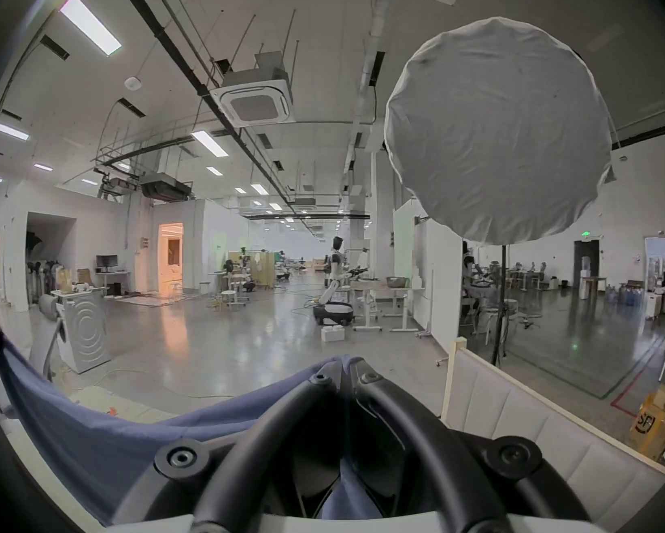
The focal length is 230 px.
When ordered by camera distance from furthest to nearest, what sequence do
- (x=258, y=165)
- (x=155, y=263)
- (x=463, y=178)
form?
1. (x=155, y=263)
2. (x=258, y=165)
3. (x=463, y=178)

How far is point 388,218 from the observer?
18.542 feet

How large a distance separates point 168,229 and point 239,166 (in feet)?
10.270

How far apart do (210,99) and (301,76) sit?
2.363 metres

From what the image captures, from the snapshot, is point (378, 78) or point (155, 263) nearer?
point (378, 78)

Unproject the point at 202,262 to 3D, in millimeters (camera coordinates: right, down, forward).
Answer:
(-3873, -110, 6219)

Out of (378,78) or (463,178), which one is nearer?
(463,178)

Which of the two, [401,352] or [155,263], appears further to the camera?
[155,263]

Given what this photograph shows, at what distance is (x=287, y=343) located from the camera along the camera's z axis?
3150mm

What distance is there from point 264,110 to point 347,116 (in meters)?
3.551

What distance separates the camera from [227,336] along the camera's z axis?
3351 mm

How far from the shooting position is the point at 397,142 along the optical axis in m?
0.696

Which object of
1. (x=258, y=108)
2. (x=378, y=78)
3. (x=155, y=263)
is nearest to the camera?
(x=258, y=108)

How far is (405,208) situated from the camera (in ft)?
12.444

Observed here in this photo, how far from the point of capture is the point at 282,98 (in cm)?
245.3

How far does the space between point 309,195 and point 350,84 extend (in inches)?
169.92

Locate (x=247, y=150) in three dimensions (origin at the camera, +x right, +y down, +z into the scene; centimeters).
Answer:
(-196.2, -260.3, 458.1)

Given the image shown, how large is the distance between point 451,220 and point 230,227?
25.296 ft

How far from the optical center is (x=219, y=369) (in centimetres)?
228.0

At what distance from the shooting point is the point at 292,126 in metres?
5.938

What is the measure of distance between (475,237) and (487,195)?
0.195m

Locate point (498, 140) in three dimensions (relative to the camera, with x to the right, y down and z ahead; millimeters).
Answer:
(510, -394, 517)

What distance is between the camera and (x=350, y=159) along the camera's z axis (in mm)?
6590
